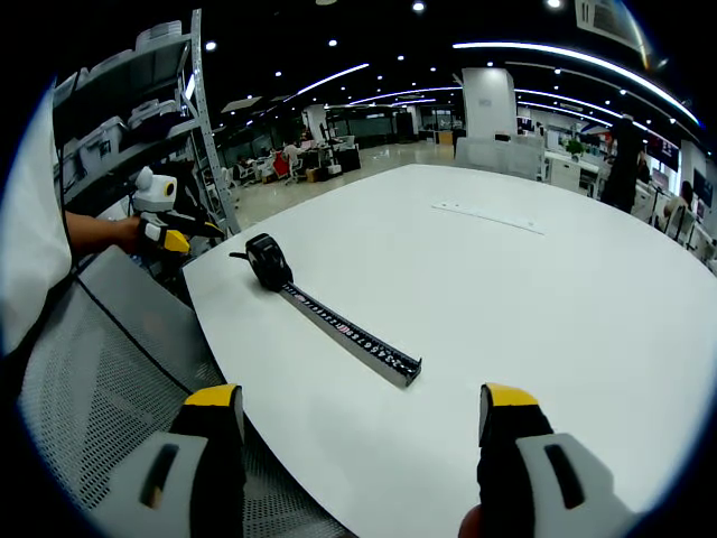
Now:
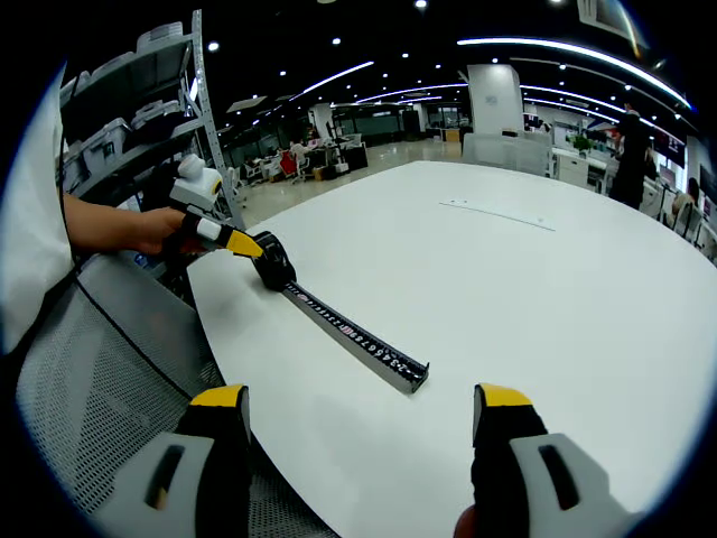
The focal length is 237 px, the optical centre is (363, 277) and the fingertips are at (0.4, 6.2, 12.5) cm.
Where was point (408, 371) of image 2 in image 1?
[402, 366]
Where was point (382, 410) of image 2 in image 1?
[378, 405]
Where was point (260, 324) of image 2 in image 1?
[258, 323]
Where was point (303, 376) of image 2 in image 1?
[301, 372]
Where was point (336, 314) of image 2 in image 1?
[333, 313]
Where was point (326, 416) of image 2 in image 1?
[325, 410]
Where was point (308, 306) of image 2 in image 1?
[305, 306]
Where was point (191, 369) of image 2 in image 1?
[191, 367]
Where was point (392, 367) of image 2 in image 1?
[387, 362]
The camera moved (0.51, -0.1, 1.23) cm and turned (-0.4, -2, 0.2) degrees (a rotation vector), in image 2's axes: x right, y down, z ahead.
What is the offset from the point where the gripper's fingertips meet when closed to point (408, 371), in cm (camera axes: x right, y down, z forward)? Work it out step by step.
In image 1: (402, 366)
Lens distortion: small
With the camera's turn undone = (402, 366) rotated by (0.4, 2, -0.2) degrees = (411, 365)
Parallax in y = 365 − 371 = -6 px, too small to triangulate
Depth by eye ≈ 20.0 cm
Right of the camera ≈ 4.1 cm
Down from the camera ≈ 8.5 cm
From the fingertips = (right, down, depth) − fingertips = (4.1, 8.5, 20.0) − (0.4, 6.2, 12.5) = (3.7, 2.3, 7.5) cm
Between the fingers? no
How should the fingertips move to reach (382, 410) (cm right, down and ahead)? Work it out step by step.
In image 1: (378, 405)
Lens distortion: too large to triangulate
Depth by eye ≈ 18.6 cm
Right of the camera ≈ 1.7 cm
Down from the camera ≈ 11.8 cm
From the fingertips = (right, down, depth) − fingertips = (1.7, 11.8, 18.6) − (0.4, 6.2, 12.5) = (1.3, 5.6, 6.1) cm
Between the fingers? no
